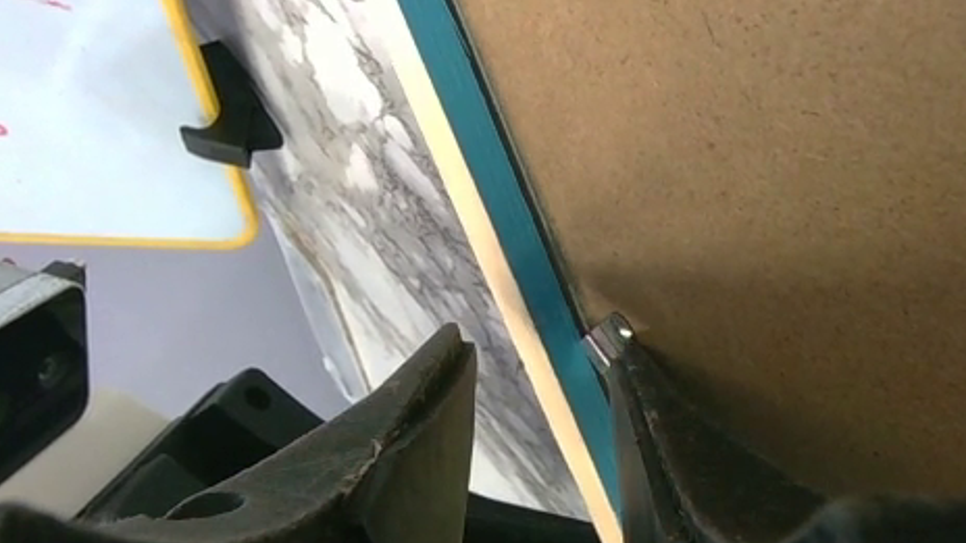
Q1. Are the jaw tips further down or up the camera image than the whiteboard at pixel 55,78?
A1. down

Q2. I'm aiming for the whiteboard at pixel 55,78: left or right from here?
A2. left

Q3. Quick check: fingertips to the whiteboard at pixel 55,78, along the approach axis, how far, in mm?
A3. 187 mm

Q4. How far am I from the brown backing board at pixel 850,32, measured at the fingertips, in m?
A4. 0.089 m

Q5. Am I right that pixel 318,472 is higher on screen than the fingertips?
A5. no

